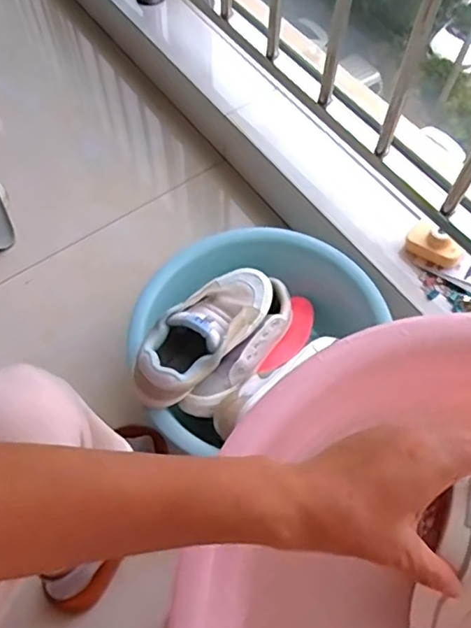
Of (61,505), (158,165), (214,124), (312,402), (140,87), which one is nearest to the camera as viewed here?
(61,505)

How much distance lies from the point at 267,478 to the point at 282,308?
1.727ft

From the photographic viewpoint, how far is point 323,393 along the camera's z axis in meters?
0.454

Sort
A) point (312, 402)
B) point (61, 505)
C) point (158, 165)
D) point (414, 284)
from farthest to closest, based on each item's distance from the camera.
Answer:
point (158, 165), point (414, 284), point (312, 402), point (61, 505)

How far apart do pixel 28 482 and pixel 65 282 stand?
2.407 ft

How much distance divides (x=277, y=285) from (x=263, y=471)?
546mm

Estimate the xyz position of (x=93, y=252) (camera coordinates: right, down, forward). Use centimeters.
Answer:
(-25.7, -11.2, 100.2)

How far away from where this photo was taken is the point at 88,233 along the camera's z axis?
1002 mm

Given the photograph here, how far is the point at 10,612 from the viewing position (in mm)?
710

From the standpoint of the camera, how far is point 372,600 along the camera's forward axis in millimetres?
462

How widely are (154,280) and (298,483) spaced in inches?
21.87

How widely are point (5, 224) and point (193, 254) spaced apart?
14.81 inches

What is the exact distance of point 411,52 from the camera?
0.658 m

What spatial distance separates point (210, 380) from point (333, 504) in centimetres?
47.1

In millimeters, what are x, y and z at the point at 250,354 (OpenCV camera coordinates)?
(21, 57, 787)

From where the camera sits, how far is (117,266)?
1015 millimetres

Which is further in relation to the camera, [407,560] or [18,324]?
[18,324]

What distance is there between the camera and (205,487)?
30.5 centimetres

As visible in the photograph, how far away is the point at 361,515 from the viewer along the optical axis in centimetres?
30.5

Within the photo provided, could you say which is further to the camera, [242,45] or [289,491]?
[242,45]

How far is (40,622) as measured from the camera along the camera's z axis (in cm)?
72.3

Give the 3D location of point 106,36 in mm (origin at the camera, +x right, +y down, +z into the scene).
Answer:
(-343, -737, 1457)

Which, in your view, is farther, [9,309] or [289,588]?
[9,309]
